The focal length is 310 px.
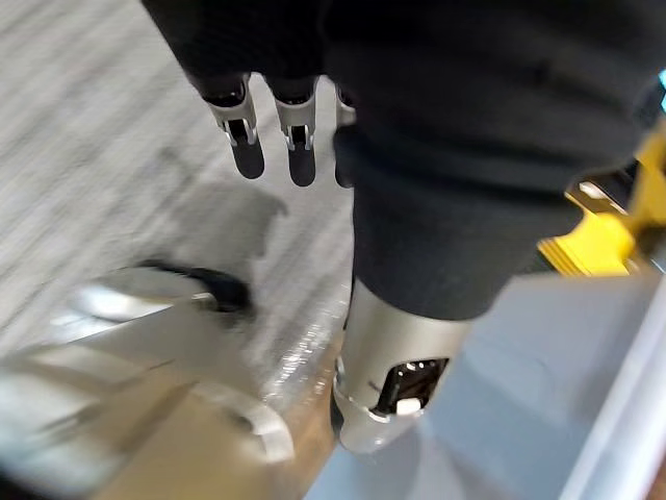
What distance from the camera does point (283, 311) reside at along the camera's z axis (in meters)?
0.540

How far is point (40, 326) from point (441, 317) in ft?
1.842

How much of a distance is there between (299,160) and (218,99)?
0.053m

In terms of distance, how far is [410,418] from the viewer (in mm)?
118

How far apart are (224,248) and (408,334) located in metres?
0.470

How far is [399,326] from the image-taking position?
0.088 meters

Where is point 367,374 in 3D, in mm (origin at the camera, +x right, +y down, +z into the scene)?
(9, 39, 108)

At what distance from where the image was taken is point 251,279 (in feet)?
1.707

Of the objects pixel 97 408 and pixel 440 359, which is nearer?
pixel 440 359

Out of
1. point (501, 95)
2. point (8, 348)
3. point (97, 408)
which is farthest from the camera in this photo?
point (8, 348)

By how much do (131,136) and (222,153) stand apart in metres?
0.127

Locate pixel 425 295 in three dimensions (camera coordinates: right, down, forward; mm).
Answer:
(21, 9, 80)

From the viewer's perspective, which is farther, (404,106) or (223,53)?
(223,53)

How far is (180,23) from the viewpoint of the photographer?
76 millimetres

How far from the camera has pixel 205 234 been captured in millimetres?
500

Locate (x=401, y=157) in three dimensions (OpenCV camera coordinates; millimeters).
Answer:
(12, -21, 64)

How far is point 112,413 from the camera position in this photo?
0.546 feet

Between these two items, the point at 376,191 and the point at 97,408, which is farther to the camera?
the point at 97,408

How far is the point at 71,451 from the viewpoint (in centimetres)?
14.2

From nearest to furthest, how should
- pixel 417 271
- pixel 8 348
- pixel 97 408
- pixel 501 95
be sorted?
pixel 501 95 < pixel 417 271 < pixel 97 408 < pixel 8 348

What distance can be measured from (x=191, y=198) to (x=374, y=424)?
479 mm

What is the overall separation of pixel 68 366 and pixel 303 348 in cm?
39.6

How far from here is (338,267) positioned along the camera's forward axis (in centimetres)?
57.8
